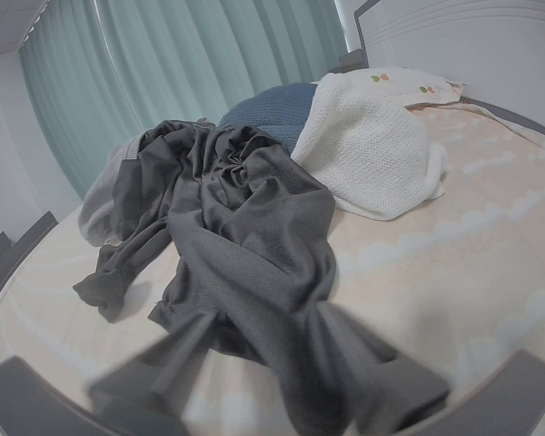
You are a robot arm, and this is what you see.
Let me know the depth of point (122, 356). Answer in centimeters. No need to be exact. roughly 9 cm
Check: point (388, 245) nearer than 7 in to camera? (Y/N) Y
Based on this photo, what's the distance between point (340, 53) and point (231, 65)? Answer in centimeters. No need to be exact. roughly 77 cm
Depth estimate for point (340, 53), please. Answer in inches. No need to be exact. roughly 38 in
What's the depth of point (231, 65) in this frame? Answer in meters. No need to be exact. roughly 0.98 m
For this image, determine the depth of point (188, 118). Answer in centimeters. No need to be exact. roughly 120 cm
